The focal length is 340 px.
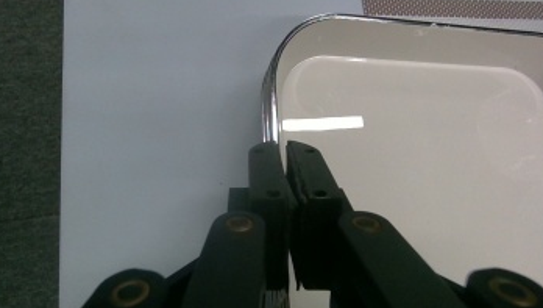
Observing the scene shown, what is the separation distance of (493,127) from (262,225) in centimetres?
15.0

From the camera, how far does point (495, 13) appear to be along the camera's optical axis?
0.19m

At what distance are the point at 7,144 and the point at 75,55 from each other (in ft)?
2.68

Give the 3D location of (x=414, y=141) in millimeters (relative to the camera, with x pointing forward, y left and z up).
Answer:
(157, -64, 6)

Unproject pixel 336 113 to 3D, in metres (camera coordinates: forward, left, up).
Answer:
(0.148, -0.028, 0.018)

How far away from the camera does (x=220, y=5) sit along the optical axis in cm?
15.4

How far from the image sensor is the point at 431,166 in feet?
0.51

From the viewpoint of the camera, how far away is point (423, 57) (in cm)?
16.4

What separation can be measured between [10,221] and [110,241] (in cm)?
80.9

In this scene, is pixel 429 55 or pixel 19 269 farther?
pixel 19 269

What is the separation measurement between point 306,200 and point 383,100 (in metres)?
0.10

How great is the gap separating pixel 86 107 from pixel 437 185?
0.15 meters

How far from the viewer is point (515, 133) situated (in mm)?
172

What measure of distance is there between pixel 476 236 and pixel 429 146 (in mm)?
43

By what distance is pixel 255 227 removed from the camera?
7.2 cm

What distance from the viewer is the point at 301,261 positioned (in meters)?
0.08

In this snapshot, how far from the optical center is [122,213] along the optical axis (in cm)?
12.7

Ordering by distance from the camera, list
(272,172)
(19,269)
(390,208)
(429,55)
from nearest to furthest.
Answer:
(272,172), (390,208), (429,55), (19,269)

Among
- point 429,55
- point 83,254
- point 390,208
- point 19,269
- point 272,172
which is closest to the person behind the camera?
point 272,172

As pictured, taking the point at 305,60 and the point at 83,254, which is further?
the point at 305,60

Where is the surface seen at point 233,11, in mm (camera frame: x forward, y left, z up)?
(155, 18, 66)

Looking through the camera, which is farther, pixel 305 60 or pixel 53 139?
pixel 53 139

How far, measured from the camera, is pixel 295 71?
0.15 meters
